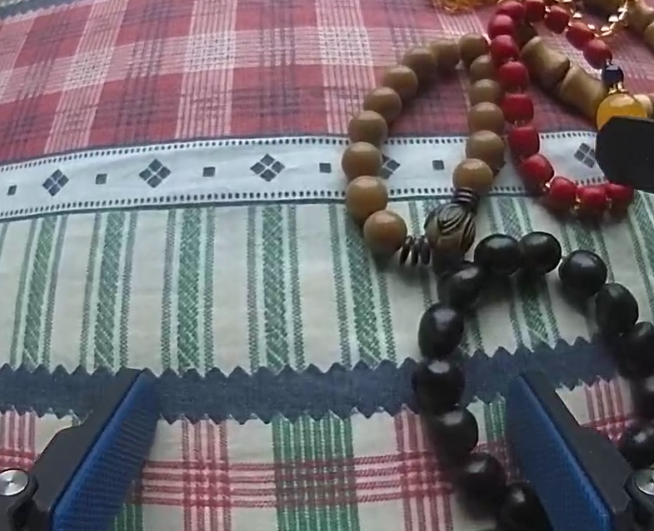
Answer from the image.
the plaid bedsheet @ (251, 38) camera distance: 160mm.
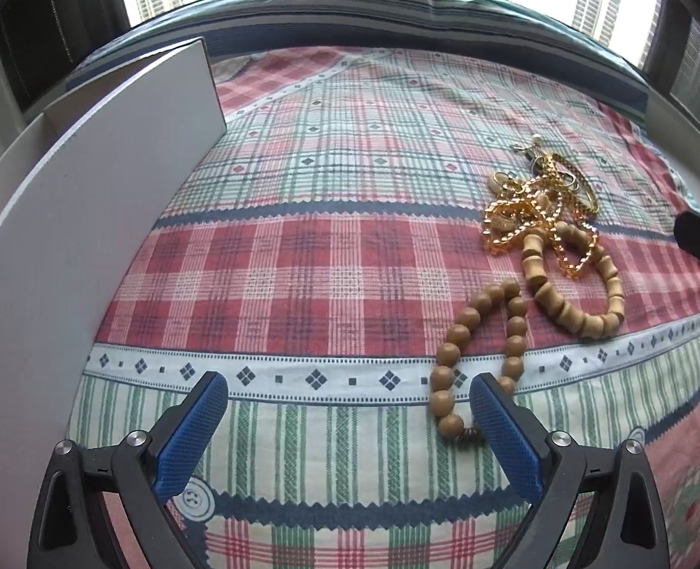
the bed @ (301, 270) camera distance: 153mm.
